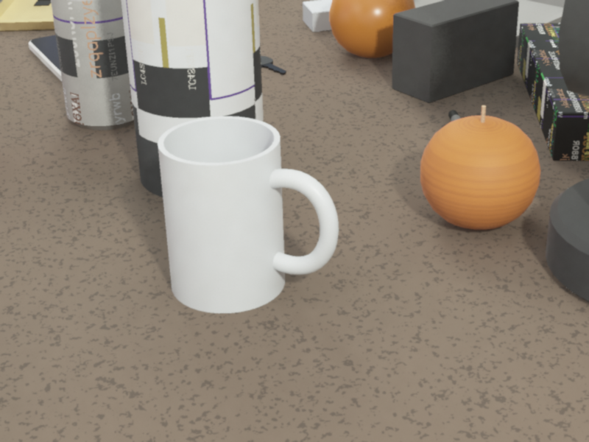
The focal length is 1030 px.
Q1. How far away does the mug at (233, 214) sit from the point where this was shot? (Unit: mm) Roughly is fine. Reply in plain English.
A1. From where the picture was taken, the mug at (233, 214) is about 536 mm away.

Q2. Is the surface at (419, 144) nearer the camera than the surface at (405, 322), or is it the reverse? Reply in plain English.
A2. Between the surface at (405, 322) and the surface at (419, 144), the nearer to the camera turns out to be the surface at (405, 322).

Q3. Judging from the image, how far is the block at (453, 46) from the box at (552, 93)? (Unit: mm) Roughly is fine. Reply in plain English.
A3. The Euclidean distance from the block at (453, 46) to the box at (552, 93) measures 110 mm.

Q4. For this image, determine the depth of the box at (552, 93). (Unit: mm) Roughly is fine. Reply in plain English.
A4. The image puts the box at (552, 93) at a depth of 740 mm.

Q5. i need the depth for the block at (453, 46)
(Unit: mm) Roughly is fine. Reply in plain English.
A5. Along the camera's viewing axis, the block at (453, 46) is 820 mm out.

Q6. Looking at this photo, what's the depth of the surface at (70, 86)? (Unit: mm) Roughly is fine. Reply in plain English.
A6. From the look of it, the surface at (70, 86) is 782 mm from the camera.

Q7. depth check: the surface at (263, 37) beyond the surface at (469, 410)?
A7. yes

